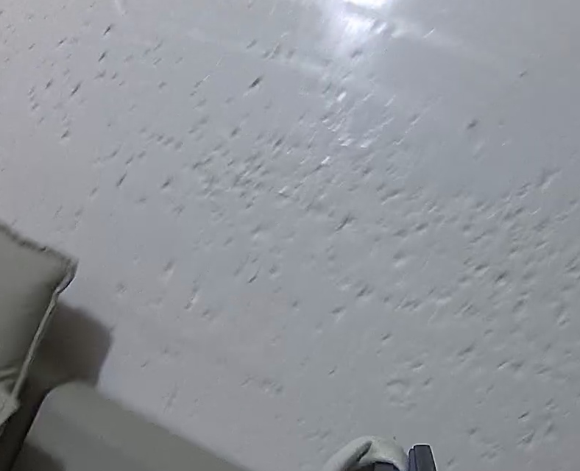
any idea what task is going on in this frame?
No clear task is visible; the camera is just facing a bare surface with nothing being handled.
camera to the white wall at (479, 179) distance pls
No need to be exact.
762 mm
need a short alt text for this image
Tilted view of a bumpy, pale grey-white wall beside a grey cushion.
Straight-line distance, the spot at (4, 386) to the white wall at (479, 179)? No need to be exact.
757 mm
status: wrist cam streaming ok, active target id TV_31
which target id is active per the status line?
The active target id is TV_31.
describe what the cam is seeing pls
A tilted, slightly blurry view of a glossy pale surface covered in small bumps, with a grey cushion and a rounded grey edge at the lower left and part of a curved pale object at the bottom.
